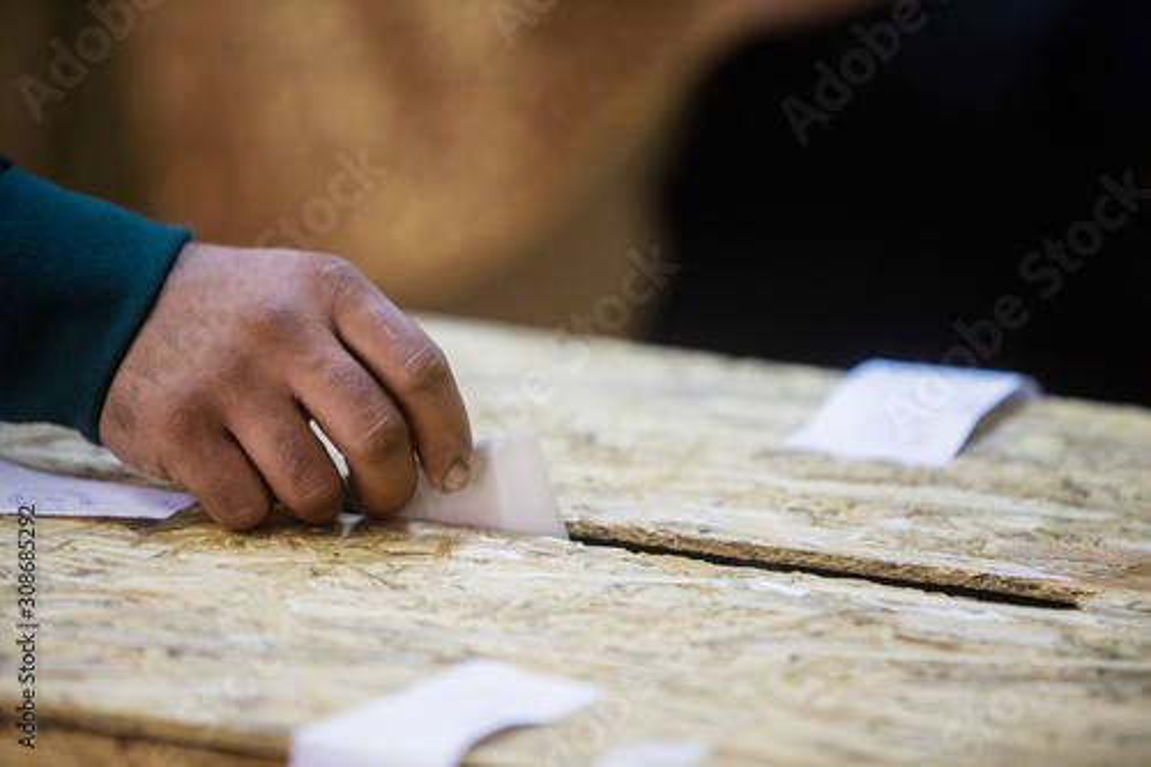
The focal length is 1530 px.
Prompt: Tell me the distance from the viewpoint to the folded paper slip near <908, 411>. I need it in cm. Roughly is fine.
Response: Approximately 50 centimetres.

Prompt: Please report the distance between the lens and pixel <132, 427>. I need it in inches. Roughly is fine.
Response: Approximately 15 inches.

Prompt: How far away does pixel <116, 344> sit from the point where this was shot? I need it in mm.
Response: Approximately 374 millimetres.

